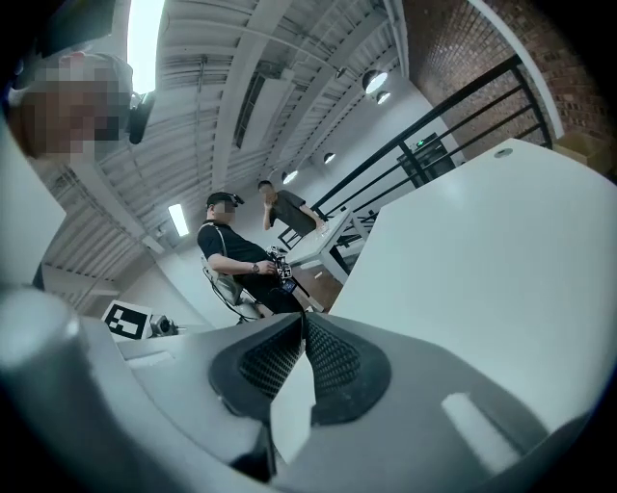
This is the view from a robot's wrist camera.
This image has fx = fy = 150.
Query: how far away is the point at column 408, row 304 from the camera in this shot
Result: about 19.4 centimetres
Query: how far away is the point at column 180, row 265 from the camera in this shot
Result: about 280.9 centimetres
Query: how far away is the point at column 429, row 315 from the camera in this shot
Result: about 15.3 centimetres
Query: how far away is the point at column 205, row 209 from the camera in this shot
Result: about 336.0 centimetres
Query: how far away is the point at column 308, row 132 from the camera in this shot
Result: about 386.1 centimetres
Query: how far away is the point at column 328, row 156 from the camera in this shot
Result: about 467.8 centimetres
